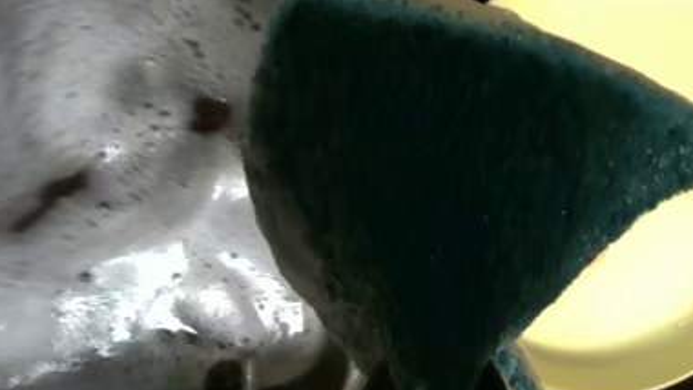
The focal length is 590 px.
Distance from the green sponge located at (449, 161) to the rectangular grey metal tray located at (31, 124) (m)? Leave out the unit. 0.16
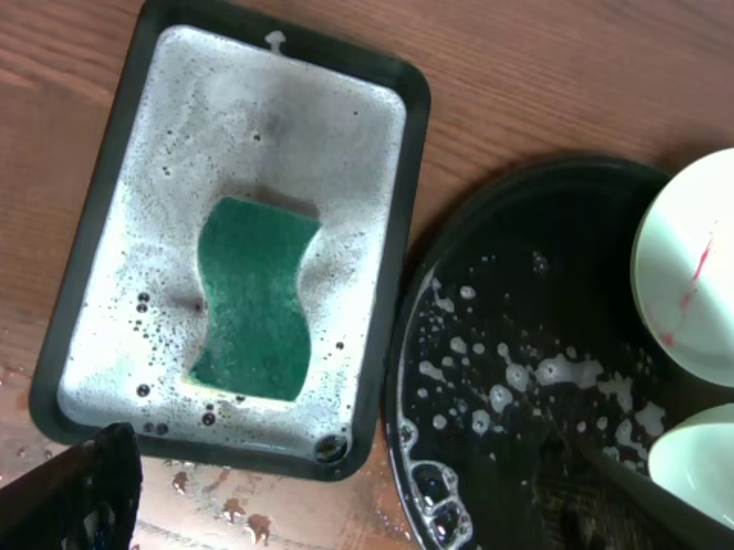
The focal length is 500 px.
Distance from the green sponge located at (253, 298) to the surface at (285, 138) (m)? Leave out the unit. 0.11
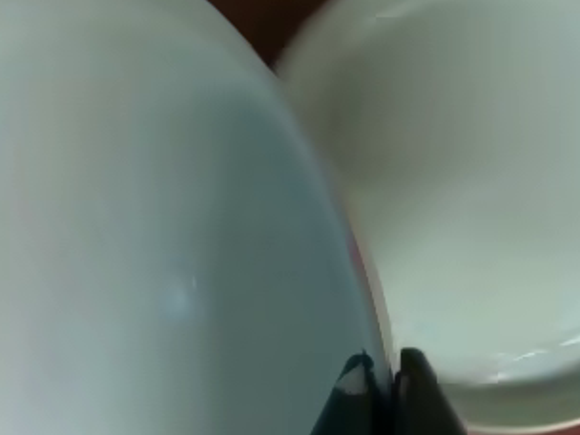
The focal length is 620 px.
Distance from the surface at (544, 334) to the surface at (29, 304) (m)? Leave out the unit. 0.18
